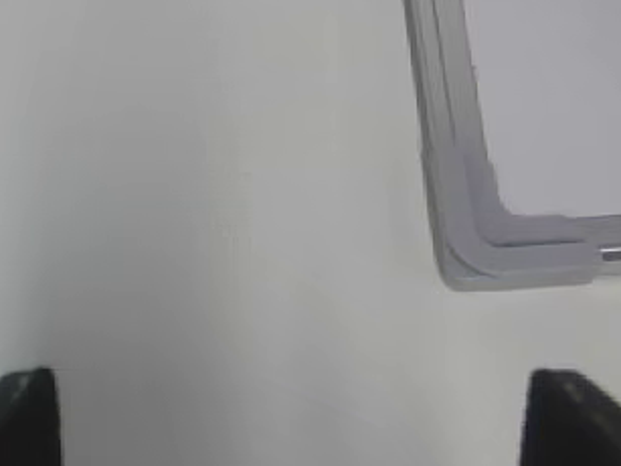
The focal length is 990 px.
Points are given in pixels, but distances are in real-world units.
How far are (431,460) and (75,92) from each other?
18.3 cm

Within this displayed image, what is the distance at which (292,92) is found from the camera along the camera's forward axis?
365 mm

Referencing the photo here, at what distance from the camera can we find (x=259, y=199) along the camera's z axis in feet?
1.15

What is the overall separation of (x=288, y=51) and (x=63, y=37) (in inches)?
3.43

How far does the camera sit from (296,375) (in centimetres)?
32.8

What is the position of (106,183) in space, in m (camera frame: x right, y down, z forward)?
(-0.073, -0.018, 0.353)

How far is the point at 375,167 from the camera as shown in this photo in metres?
0.35

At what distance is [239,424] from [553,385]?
0.22 m

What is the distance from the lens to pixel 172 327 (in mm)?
335

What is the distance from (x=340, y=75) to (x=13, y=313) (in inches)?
5.69

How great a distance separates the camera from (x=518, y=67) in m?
0.36

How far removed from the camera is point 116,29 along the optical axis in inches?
14.80

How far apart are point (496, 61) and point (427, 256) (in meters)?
0.08

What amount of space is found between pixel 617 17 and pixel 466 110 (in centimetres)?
6.8

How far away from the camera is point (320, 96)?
0.36m

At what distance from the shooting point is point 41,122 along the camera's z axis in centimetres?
36.2

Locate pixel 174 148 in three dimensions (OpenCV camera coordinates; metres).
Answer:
(-0.049, -0.030, 0.358)

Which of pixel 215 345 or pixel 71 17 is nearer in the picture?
pixel 215 345

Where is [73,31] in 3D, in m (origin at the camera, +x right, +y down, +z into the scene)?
(-0.091, -0.078, 0.376)
